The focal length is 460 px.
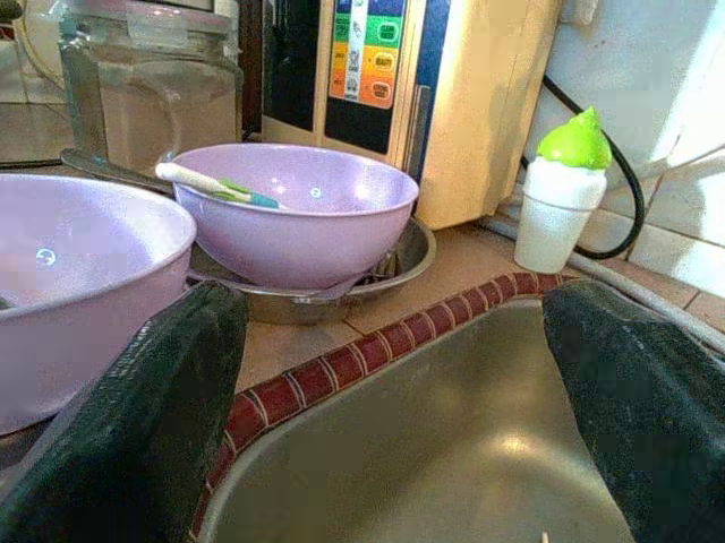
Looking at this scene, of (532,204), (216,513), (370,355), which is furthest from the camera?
(532,204)

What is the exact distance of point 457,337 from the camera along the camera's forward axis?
0.918 ft

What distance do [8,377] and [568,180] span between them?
0.305 m

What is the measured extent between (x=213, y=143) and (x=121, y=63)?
83mm

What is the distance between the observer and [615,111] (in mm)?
367

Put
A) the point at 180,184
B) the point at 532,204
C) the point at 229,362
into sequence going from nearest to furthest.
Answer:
1. the point at 229,362
2. the point at 180,184
3. the point at 532,204

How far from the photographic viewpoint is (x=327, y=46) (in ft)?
1.143

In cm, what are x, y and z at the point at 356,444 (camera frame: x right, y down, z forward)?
(-0.4, 9.3, 23.5)

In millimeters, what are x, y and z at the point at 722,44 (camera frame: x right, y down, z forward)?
(248, -152, 315)

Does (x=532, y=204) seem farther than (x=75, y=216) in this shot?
Yes

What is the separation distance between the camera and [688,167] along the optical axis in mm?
341

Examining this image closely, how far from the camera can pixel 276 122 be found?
1.372ft

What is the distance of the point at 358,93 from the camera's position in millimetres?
337

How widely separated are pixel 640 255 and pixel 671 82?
0.134 m

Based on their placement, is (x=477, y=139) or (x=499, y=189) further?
(x=499, y=189)

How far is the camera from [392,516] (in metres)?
0.285

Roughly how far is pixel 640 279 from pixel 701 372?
1.100 ft

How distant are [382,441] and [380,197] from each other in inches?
5.89

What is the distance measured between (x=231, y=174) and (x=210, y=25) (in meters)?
0.135

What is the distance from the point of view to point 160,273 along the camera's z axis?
0.462 feet

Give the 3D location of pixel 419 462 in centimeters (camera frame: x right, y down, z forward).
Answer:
(3.7, 13.1, 30.1)

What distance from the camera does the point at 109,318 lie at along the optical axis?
0.131 meters

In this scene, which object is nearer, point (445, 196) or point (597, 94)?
point (445, 196)
